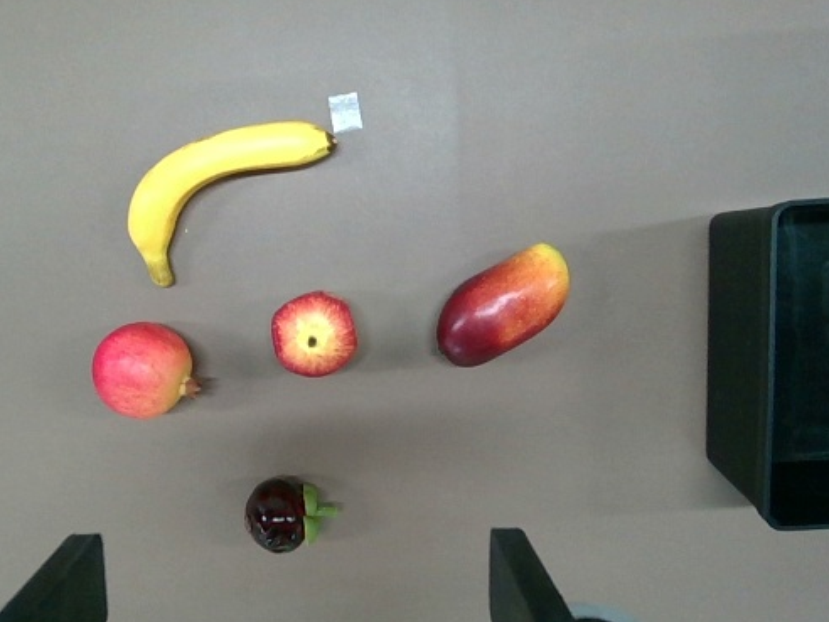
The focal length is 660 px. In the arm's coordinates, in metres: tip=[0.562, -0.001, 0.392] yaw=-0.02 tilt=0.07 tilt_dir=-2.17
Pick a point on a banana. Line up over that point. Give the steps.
Banana: at (219, 174)
Going straight down, the gripper lands at: (346, 313)
Offset right in the picture ≈ -0.100 m
Offset up in the picture ≈ 0.109 m
Picture right, in the arm's axes = (cos(yaw), sin(yaw)) = (cos(-0.02), sin(-0.02)) = (1.000, -0.020)
Picture up, in the arm's axes = (-sin(yaw), cos(yaw)) = (0.020, 1.000)
Move = offset right × picture right + offset up × picture up = -0.100 × (1.000, -0.020) + 0.109 × (0.020, 1.000) = (-0.098, 0.111) m
Goal = tip + move = (0.562, -0.001) + (-0.098, 0.111) = (0.464, 0.110) m
Distance to move = √((-0.098)² + 0.111²) = 0.148 m
Lined up already (within 0.02 m)? 0.148 ≥ 0.02, so no
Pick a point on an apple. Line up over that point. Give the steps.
Apple: at (315, 334)
Going straight down, the gripper lands at: (346, 313)
Offset right in the picture ≈ -0.023 m
Offset up in the picture ≈ -0.013 m
Picture right, in the arm's axes = (cos(yaw), sin(yaw)) = (cos(-0.02), sin(-0.02)) = (1.000, -0.020)
Picture up, in the arm's axes = (-sin(yaw), cos(yaw)) = (0.020, 1.000)
Move = offset right × picture right + offset up × picture up = -0.023 × (1.000, -0.020) + (-0.013) × (0.020, 1.000) = (-0.023, -0.013) m
Goal = tip + move = (0.562, -0.001) + (-0.023, -0.013) = (0.539, -0.014) m
Distance to move = √((-0.023)² + (-0.013)²) = 0.026 m
Lined up already (within 0.02 m)? 0.026 ≥ 0.02, so no
